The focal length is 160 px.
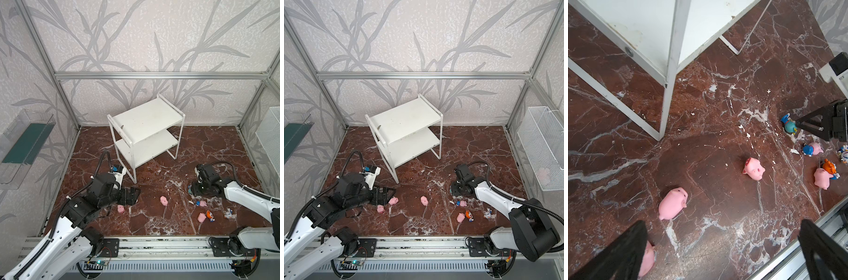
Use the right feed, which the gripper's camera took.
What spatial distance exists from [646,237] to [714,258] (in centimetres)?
20.2

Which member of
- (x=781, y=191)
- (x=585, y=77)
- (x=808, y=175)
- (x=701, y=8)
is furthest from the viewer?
(x=808, y=175)

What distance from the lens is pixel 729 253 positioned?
26.3cm

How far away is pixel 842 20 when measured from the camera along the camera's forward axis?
0.57 metres

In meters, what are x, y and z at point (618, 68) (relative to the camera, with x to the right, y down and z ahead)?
(-0.155, -0.118, 0.294)

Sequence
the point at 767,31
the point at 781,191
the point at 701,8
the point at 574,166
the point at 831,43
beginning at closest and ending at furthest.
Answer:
the point at 701,8 → the point at 574,166 → the point at 781,191 → the point at 767,31 → the point at 831,43

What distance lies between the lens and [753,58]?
0.41 metres

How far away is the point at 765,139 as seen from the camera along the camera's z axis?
1.152 ft

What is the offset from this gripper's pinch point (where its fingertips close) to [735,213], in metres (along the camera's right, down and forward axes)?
(0.043, 0.076, 0.190)

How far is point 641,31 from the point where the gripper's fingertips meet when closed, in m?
0.15

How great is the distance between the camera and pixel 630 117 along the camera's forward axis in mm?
274

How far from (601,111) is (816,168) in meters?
0.47

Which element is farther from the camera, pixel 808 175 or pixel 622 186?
pixel 808 175

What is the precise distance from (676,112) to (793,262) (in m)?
0.35

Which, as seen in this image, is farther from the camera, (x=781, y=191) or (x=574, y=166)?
(x=781, y=191)

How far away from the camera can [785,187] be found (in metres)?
0.33

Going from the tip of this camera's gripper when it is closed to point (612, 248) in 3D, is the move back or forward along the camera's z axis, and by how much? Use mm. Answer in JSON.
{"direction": "back", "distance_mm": 19}

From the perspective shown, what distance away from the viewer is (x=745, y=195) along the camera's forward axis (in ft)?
0.98

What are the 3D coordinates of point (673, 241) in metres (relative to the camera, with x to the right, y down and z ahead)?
(-0.051, 0.144, 0.246)

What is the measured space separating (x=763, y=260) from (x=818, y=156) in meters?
0.28

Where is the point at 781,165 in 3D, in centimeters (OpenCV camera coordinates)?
(17.0, 5.4, 34.5)

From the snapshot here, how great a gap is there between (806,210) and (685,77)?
0.38 m

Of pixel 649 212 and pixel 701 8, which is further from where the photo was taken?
pixel 649 212

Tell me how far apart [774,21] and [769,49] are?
131mm

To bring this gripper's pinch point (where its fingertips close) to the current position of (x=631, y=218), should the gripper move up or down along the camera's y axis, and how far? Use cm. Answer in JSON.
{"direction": "down", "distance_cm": 5.5}

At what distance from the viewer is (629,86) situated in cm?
29.0

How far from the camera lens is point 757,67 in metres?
0.41
